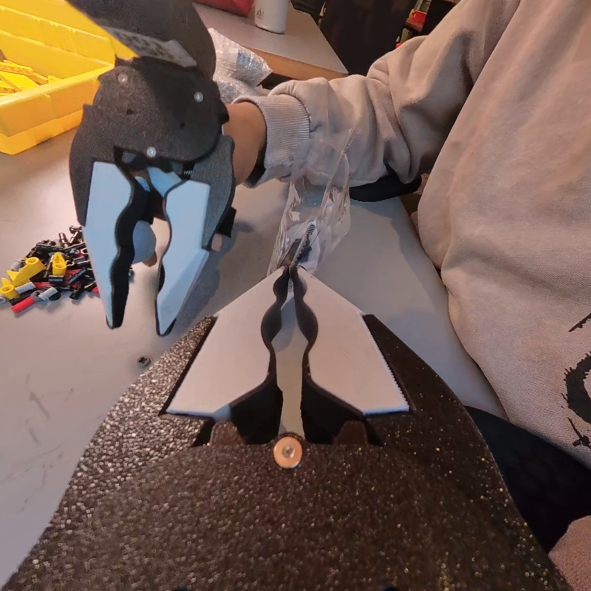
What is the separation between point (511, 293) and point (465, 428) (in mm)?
213

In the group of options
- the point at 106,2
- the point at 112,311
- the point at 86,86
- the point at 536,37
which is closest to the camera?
the point at 106,2

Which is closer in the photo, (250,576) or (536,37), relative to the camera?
(250,576)

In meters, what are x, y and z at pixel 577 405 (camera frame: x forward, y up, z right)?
(0.161, -0.072, 0.184)

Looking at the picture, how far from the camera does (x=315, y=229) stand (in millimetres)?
166

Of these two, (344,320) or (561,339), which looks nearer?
(344,320)

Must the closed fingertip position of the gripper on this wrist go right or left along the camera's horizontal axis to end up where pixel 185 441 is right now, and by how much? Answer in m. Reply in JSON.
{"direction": "left", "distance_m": 0.025}

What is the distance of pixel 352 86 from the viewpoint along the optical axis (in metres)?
0.30

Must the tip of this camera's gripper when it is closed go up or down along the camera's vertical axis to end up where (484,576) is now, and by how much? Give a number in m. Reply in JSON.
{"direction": "down", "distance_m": 0.057}

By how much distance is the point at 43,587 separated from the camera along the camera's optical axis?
3.8 centimetres

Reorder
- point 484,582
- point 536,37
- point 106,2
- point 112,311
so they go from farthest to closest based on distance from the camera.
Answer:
point 536,37 → point 112,311 → point 106,2 → point 484,582

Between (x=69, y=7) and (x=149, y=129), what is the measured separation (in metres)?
0.38

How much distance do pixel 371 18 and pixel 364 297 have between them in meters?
1.21

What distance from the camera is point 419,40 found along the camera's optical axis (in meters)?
0.30

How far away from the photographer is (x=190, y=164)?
0.16 meters

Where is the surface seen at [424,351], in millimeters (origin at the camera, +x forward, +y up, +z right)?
(228, -51, 119)

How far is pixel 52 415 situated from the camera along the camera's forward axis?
5.75 inches

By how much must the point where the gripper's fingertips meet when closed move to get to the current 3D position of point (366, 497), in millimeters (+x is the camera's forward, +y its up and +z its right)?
(-107, -52, 13)

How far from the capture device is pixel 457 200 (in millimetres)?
255

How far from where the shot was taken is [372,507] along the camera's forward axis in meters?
0.04

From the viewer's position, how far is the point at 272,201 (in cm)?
32.0

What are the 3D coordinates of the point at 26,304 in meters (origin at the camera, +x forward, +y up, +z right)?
(0.178, -0.007, -0.193)

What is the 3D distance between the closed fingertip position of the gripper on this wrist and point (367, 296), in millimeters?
126

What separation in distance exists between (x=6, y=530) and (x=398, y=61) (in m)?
0.51

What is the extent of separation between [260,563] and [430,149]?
0.42 metres

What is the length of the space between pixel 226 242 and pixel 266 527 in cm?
24.8
